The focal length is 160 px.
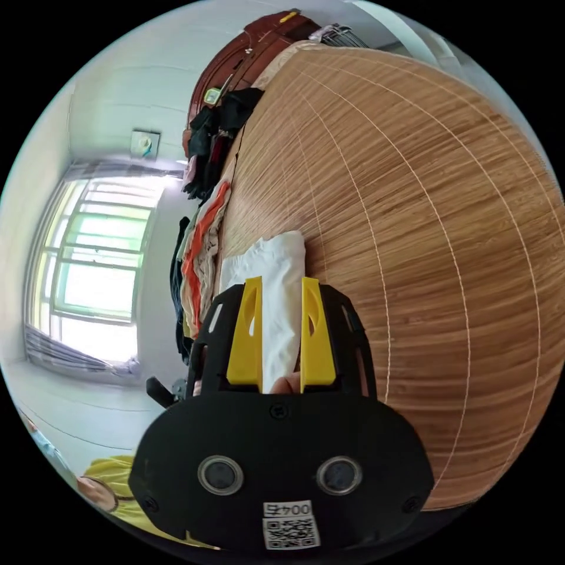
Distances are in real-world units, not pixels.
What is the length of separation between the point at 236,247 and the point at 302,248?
356mm

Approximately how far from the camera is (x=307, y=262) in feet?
0.839

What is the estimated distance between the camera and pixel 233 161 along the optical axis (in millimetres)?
823

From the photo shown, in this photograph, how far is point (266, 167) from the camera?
427 millimetres

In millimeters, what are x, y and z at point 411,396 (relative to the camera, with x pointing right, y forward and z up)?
(114, 99, -99)

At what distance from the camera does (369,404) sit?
4.5 centimetres

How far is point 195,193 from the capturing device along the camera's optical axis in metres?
1.284

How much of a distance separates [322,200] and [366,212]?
0.294ft

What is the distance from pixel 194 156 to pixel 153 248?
4.695 ft

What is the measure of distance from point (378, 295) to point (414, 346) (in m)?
0.065

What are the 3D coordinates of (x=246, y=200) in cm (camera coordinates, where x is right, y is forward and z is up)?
(-12.9, 51.7, 30.0)

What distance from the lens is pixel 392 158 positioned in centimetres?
14.1

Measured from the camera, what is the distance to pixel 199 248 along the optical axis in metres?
0.771

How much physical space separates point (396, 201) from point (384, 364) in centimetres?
17.5

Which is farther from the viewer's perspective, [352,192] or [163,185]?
[163,185]

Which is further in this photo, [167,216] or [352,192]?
[167,216]

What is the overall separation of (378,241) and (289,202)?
0.710 feet

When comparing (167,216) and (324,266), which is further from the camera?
(167,216)

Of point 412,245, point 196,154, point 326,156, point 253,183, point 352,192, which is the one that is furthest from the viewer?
point 196,154

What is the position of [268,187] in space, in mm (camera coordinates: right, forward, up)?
(-43, 401, 272)

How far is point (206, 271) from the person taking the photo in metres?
0.751

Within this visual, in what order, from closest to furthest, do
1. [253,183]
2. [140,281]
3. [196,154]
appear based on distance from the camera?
[253,183]
[196,154]
[140,281]

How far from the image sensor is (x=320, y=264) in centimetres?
23.4
